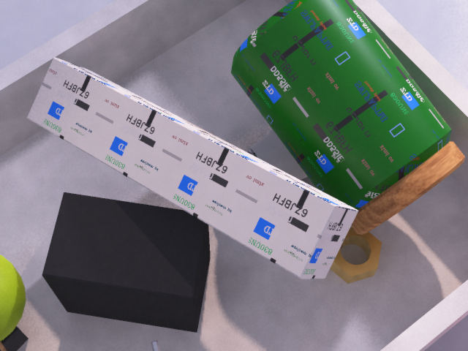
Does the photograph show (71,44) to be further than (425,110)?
Yes

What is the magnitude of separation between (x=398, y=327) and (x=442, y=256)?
0.194 feet

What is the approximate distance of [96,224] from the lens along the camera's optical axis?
1.580ft

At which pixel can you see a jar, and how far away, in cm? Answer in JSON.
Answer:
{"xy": [346, 108], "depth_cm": 47.5}

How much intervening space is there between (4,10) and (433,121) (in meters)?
0.350

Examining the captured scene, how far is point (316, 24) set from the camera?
0.480 metres

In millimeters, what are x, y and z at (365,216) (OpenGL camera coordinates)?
(78, -24, -490)

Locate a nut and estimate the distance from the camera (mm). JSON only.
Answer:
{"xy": [364, 268], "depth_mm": 541}

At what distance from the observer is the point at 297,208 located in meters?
0.430

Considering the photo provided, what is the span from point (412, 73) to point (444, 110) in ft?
0.107

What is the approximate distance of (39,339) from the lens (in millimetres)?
538

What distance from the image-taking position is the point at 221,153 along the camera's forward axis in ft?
1.487

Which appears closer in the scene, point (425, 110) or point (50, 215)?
point (425, 110)

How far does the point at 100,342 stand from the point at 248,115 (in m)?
0.193

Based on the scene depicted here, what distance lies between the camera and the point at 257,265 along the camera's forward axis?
0.559 m

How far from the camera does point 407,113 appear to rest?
0.479m

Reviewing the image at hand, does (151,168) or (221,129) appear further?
(221,129)

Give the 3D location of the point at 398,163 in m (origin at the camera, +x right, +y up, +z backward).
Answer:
(0.094, 0.007, -0.471)

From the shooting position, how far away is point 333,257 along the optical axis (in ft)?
1.489
